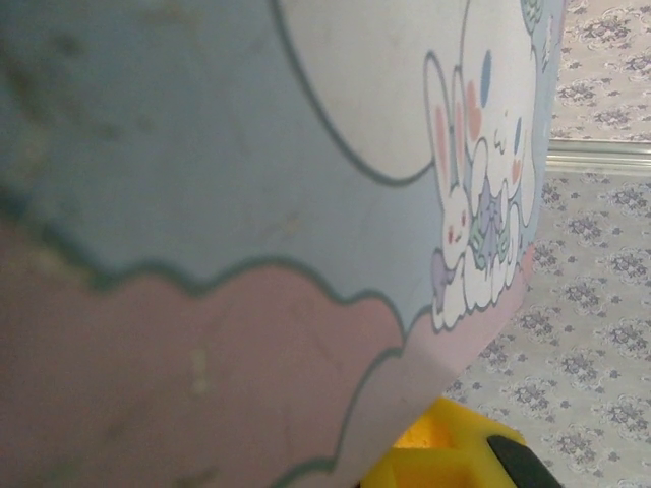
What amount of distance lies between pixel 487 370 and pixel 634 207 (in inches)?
14.44

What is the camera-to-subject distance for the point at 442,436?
0.065m

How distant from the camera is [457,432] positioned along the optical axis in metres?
0.064

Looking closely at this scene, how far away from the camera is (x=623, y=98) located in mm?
572

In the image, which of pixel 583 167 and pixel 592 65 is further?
pixel 583 167

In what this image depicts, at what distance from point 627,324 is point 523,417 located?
216 millimetres

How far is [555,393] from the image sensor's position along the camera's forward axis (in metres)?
0.608

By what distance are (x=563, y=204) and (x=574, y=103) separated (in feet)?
0.571

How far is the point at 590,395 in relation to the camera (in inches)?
23.46

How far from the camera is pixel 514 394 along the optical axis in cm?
62.1

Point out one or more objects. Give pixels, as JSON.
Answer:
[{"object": "cartoon tin", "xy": [305, 203]}]

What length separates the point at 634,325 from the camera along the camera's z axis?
1.999 ft

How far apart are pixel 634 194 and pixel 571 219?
0.107 m

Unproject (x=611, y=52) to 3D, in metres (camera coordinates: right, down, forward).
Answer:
(0.359, -0.245, 0.503)

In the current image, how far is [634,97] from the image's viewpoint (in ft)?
1.858

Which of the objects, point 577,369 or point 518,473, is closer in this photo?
point 518,473

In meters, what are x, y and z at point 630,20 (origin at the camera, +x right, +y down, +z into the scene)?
(0.348, -0.260, 0.459)

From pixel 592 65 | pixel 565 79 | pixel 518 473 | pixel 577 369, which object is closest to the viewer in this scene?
pixel 518 473
